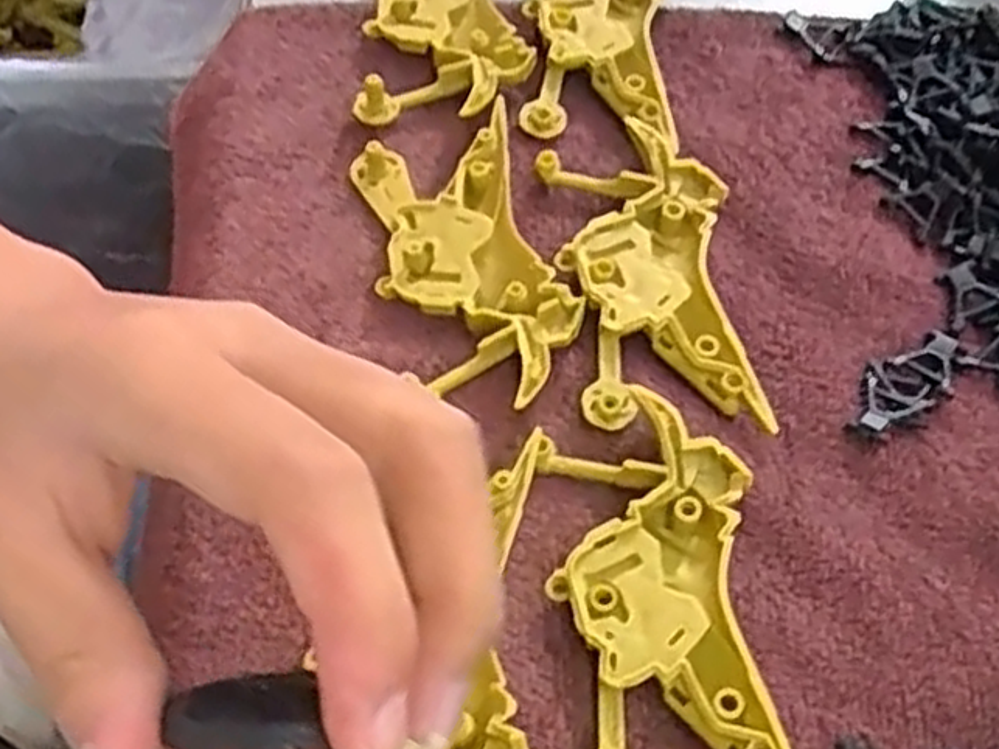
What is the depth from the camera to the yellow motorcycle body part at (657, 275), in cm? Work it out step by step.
Edges: (543, 151), (774, 433)
Actual size across the line of sight ≈ 10.2 cm
Apparent size = √((774 − 543)² + (433 − 151)²) = 365 px
Focal length ≈ 1070 px
Distance = focal length × actual size ÷ apparent size = 1070 × 10.2 ÷ 365 = 29.9 cm
